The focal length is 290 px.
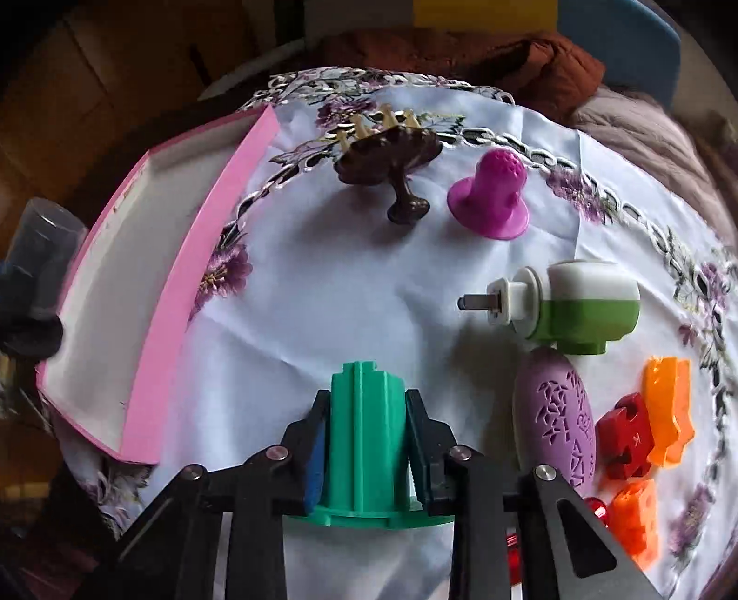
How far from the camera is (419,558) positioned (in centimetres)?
8.6

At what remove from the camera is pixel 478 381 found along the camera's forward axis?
4.87 inches

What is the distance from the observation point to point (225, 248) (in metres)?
0.171

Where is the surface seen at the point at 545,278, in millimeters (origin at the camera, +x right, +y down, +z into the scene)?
(72, -10, 101)

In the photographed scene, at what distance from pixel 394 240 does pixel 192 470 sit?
148mm

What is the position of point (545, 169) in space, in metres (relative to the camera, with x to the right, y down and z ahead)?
(0.145, -0.112, 0.188)

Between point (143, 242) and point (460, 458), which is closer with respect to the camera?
point (460, 458)

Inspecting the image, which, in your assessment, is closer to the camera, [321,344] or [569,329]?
[569,329]

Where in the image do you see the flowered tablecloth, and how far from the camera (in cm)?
(321, 287), 15.3 cm

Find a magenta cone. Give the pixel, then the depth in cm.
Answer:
[492,198], 15.1 cm

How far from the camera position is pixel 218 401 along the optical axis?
0.413ft

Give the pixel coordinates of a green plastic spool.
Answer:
(365, 417)

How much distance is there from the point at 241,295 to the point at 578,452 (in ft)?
0.609

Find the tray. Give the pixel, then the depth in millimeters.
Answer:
(182, 296), 141 millimeters

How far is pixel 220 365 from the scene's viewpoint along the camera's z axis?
0.442 ft

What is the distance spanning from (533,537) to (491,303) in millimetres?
92

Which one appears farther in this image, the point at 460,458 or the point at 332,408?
the point at 332,408

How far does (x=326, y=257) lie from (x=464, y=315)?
8.2 centimetres

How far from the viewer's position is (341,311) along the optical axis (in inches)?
5.73

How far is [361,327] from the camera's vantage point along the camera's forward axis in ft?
0.462

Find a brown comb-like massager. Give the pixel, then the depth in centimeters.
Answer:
(387, 147), 13.1 centimeters

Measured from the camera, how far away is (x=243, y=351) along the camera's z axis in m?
0.138
